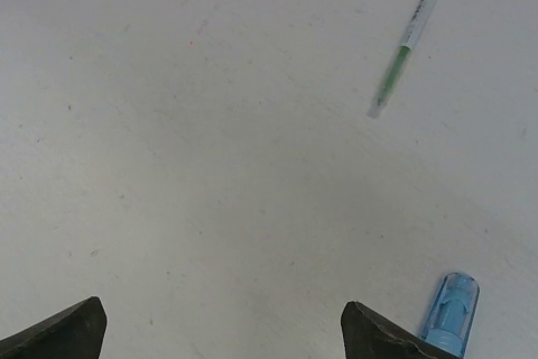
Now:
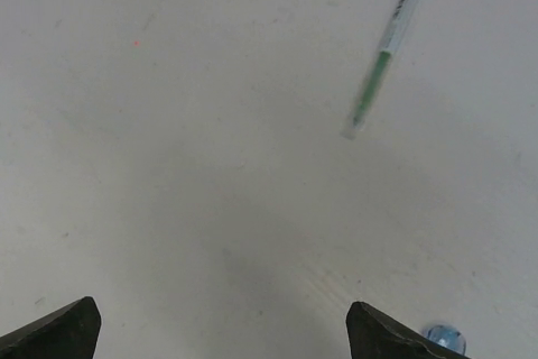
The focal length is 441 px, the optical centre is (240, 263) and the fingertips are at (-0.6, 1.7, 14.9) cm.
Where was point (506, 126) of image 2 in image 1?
[512, 107]
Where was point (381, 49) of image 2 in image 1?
[401, 44]
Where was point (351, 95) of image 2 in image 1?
[375, 81]
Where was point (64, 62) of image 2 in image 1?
[129, 58]
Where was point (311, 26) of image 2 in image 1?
[341, 27]
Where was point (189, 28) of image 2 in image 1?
[237, 31]
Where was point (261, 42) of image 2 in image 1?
[298, 41]
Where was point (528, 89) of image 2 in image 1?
[532, 76]
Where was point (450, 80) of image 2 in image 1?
[461, 69]
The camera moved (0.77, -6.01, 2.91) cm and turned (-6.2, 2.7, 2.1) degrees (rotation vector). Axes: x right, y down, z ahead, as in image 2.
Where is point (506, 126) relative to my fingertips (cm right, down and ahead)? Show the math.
In image 1: (512, 107)
Lens distortion: small
Corrected for the turn = (512, 107) rotated by (6.2, -2.7, -2.1) degrees = (489, 46)
Parallax in y = 46 − 126 = -80 px
Pixels from centre = 46 − 263 = -217 px
Depth = (focal length × move down − pixels from centre × move ahead) ÷ parallax = (441 × (-6.01) − (-217) × 2.91) ÷ (-80) = (-2650.41 − (-631.47)) ÷ (-80) = -2018.94 ÷ (-80) = 25.2 cm
Right of the camera ≈ 15.4 cm
Down from the camera ≈ -8.0 cm
From the fingertips = (right, down, depth) − fingertips = (15.4, -8.0, 25.2) − (-0.6, 1.7, 14.9) = (16.0, -9.7, 10.3) cm
If I closed now, would that point be between the fingertips? no
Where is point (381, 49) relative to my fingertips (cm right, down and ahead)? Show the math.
In image 1: (401, 44)
Lens distortion: small
Corrected for the turn = (401, 44) rotated by (6.2, -2.7, -2.1) degrees = (378, -21)
Parallax in y = -21 − 49 = -70 px
Pixels from centre = -21 − 263 = -284 px
Depth = (focal length × move down − pixels from centre × move ahead) ÷ parallax = (441 × (-6.01) − (-284) × 2.91) ÷ (-70) = (-2650.41 − (-826.44)) ÷ (-70) = -1823.97 ÷ (-70) = 26.1 cm
Right of the camera ≈ 8.4 cm
Down from the camera ≈ -12.8 cm
From the fingertips = (right, down, depth) − fingertips = (8.4, -12.8, 26.1) − (-0.6, 1.7, 14.9) = (9.0, -14.5, 11.2) cm
If I closed now, would that point be between the fingertips? no
